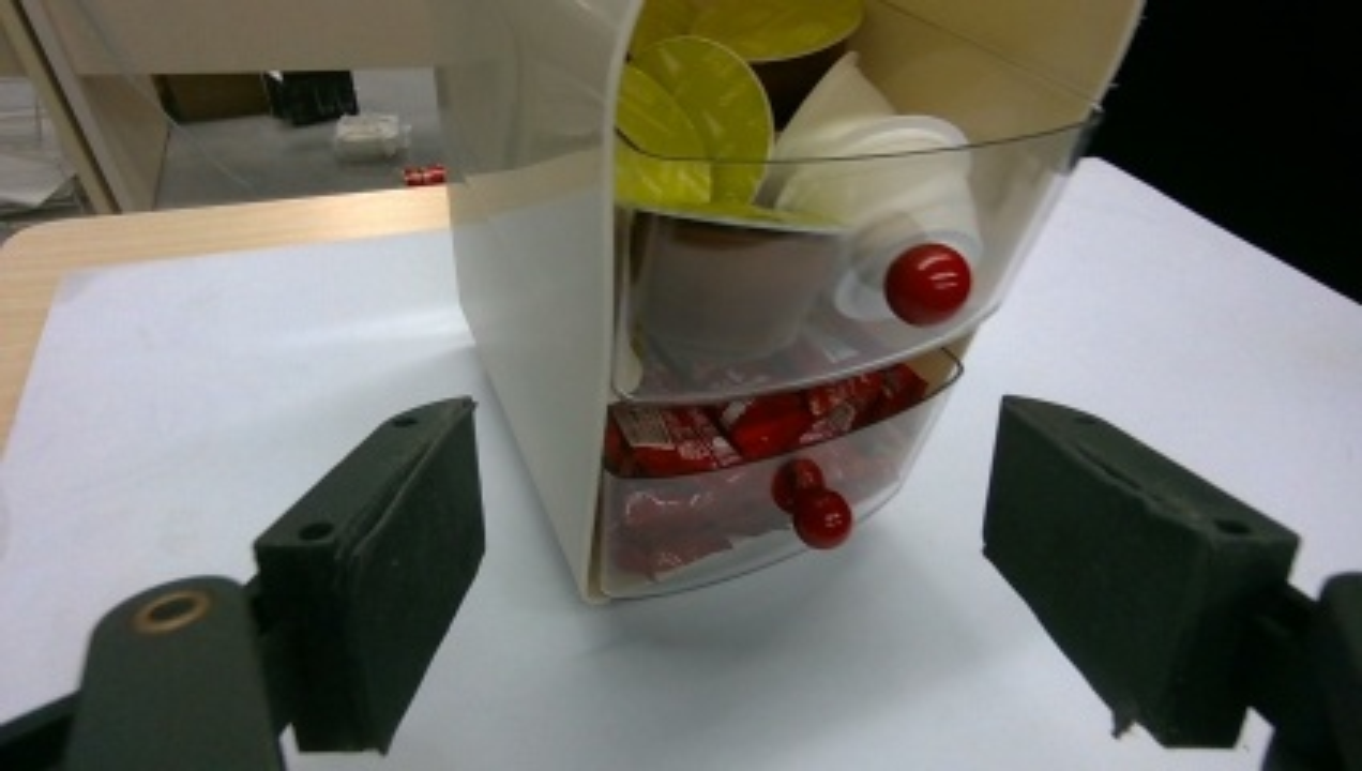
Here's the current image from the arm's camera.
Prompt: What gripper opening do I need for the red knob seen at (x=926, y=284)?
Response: Approx. 1.7 centimetres.

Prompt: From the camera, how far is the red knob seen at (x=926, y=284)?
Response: Approx. 13.9 centimetres.

